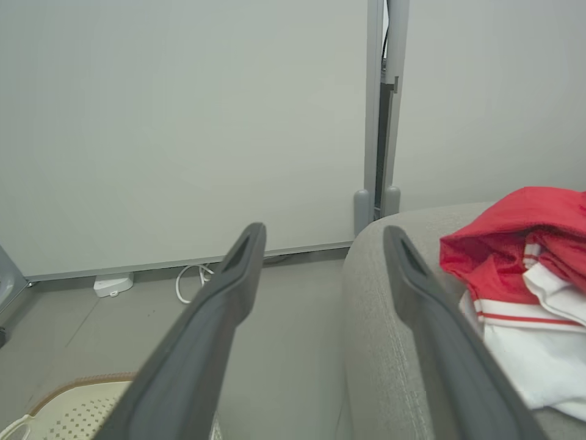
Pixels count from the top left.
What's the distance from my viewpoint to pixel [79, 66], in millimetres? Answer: Roughly 587 millimetres
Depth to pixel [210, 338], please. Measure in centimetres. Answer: Roughly 6.5 centimetres
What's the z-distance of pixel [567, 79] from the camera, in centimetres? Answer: Roughly 58.3 centimetres
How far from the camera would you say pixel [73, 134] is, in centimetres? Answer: Roughly 66.0 centimetres
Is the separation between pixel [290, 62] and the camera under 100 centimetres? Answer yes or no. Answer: Yes
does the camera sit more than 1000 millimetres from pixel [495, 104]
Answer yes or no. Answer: No
